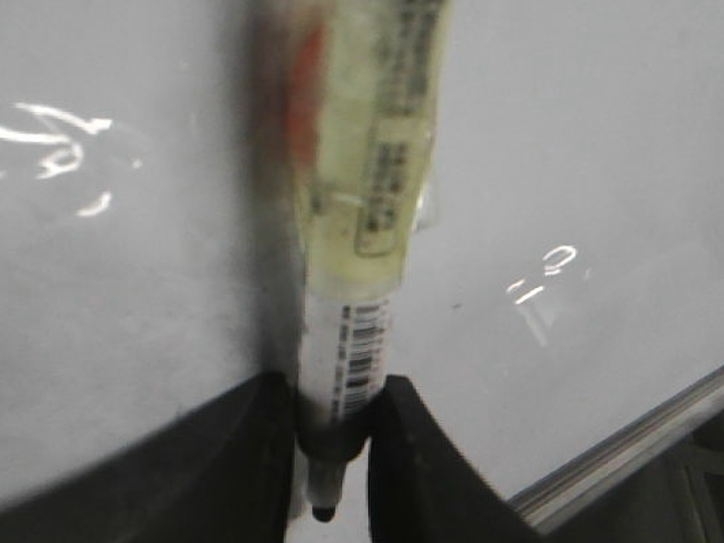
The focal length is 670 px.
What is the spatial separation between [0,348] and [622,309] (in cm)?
17.4

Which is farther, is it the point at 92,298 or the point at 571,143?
the point at 571,143

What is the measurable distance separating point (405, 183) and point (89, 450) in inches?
2.56

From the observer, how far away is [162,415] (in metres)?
0.11

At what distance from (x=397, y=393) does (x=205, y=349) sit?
0.03 meters

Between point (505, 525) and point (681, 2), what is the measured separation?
0.497 ft

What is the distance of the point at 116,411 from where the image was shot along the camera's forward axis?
0.11 metres

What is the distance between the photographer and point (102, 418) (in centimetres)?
10.7

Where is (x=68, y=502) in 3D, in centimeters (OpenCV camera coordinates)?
(-4.6, 3.6, 10.8)

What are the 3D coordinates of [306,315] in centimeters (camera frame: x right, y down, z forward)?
(-0.9, 0.7, 11.3)

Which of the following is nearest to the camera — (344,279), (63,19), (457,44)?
(63,19)

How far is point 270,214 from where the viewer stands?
0.11 metres

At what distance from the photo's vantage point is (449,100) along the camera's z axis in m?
0.13

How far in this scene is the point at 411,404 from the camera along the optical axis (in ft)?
0.34

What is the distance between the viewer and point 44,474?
10.4 cm

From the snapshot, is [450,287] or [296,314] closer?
[296,314]

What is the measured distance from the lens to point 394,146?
97 millimetres

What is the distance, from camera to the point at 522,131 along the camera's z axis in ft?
0.49

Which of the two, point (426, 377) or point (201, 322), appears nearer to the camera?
point (201, 322)

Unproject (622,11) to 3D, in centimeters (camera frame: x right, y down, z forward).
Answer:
(6.1, -6.1, 15.8)

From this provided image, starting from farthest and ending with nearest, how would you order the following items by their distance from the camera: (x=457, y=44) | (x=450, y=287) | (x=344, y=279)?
(x=450, y=287), (x=457, y=44), (x=344, y=279)

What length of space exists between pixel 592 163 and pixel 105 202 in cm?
12.4

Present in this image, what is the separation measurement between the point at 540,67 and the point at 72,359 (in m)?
0.11
